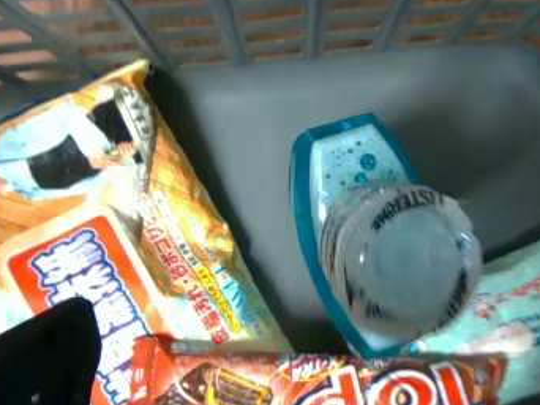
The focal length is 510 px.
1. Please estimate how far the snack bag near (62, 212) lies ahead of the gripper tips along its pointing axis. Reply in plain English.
The fingertips would come level with the snack bag near (62, 212) after a forward move of 0.121 m.
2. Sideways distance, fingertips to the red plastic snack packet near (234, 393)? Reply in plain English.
Centering the tool tip on the red plastic snack packet near (234, 393) calls for a sideways translation of 0.043 m left.
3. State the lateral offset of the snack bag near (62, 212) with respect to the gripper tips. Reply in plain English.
The left/right gap between the gripper fingers and the snack bag near (62, 212) measures 0.123 m left.
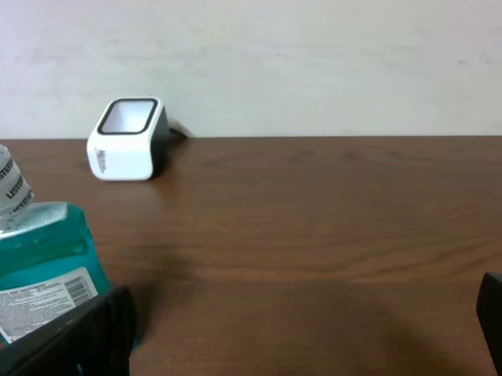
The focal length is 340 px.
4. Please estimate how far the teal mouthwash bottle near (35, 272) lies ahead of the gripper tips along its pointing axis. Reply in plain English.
The fingertips would come level with the teal mouthwash bottle near (35, 272) after a forward move of 0.078 m.
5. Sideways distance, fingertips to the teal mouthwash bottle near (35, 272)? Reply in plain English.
Centering the tool tip on the teal mouthwash bottle near (35, 272) calls for a sideways translation of 0.147 m left.
